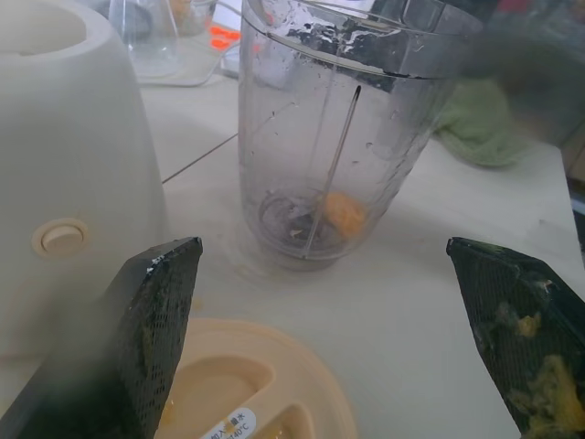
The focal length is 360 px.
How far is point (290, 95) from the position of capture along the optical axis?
6.86 inches

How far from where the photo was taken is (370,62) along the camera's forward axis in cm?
15.6

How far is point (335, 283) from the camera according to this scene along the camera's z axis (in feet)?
0.86

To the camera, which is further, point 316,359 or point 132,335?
point 316,359

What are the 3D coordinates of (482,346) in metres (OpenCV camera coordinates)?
(0.044, 0.029, 0.083)

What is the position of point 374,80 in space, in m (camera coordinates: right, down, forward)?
(0.037, -0.065, 0.162)

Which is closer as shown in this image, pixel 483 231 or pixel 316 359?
pixel 316 359

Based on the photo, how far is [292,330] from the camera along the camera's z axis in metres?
0.23

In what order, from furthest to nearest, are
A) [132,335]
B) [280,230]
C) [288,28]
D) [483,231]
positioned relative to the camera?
[483,231]
[280,230]
[288,28]
[132,335]

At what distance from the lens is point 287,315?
234 millimetres

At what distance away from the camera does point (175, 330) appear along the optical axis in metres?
0.08

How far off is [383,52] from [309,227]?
0.12 meters

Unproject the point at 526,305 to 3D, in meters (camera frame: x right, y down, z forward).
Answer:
(0.044, 0.015, 0.067)

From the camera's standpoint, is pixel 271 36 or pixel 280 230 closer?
pixel 271 36

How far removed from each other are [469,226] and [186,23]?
21.79 inches

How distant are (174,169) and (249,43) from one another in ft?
0.59

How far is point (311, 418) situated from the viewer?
16.9 cm

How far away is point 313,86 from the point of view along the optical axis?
0.17 metres

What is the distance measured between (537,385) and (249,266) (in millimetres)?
211

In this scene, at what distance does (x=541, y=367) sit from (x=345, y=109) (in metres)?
0.14

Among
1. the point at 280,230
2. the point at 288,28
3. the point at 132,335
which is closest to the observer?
the point at 132,335

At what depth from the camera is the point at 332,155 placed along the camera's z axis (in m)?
0.20
